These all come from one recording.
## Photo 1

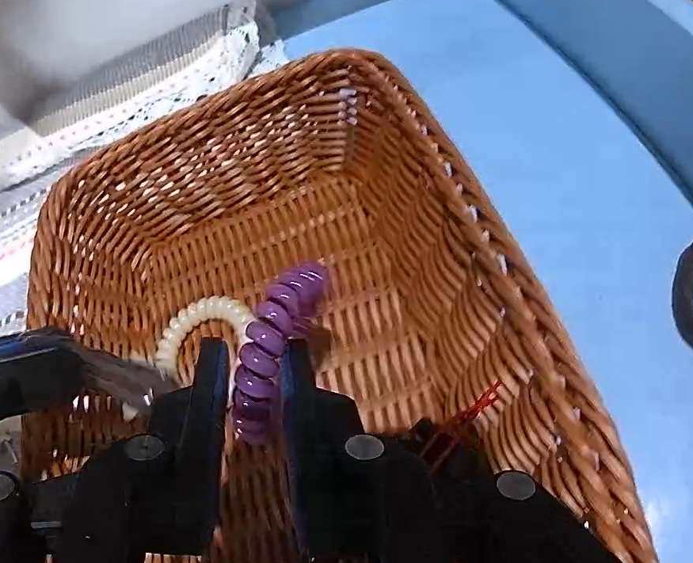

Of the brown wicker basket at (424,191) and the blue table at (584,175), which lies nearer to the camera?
brown wicker basket
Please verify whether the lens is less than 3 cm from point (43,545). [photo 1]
No.
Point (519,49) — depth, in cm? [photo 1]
28.8
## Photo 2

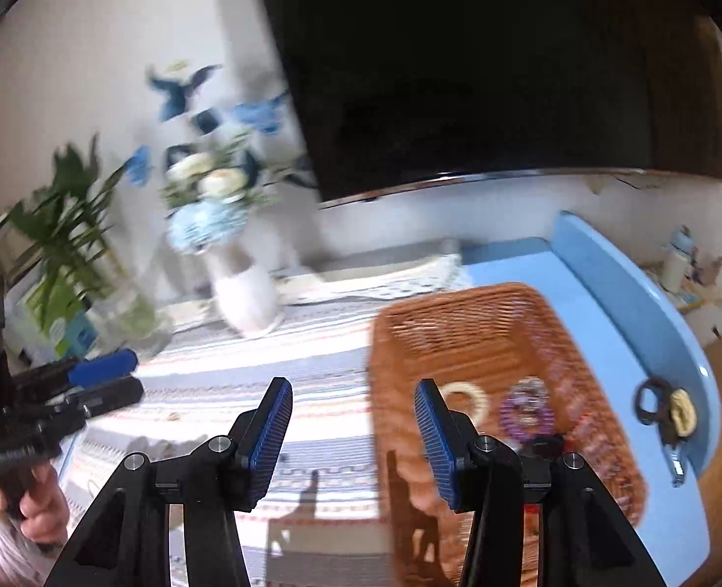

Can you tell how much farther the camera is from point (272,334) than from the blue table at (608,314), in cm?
14.0
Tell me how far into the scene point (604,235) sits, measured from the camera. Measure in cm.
47.5
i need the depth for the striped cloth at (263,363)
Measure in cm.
40.8
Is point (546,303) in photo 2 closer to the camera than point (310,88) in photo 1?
No.
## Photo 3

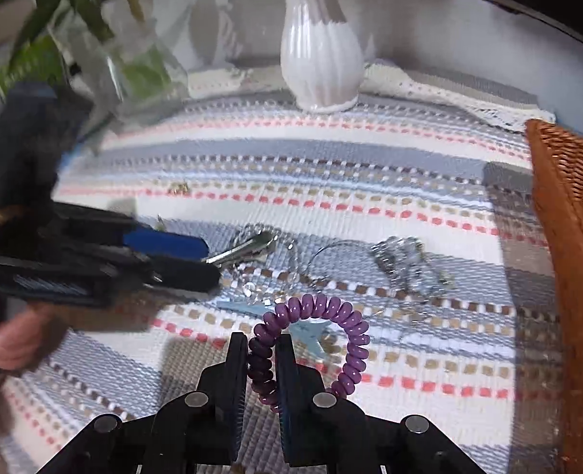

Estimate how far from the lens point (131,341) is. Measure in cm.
17.9
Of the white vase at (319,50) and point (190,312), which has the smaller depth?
point (190,312)
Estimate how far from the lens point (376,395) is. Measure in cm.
14.2
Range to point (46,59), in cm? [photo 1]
35.4
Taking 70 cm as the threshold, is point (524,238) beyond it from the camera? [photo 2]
No.
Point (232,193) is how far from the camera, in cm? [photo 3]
26.0
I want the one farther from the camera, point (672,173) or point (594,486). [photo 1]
point (672,173)
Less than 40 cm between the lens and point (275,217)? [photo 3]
Yes.
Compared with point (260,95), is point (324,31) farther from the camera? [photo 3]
No.
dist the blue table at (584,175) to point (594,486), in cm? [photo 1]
16.8
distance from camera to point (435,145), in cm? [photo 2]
32.3
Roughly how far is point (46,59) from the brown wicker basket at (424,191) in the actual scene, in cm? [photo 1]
38.4
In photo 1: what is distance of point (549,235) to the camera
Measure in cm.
22.0
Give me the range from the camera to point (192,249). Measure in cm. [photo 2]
34.9
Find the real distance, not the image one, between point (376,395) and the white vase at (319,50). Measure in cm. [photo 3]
30.3
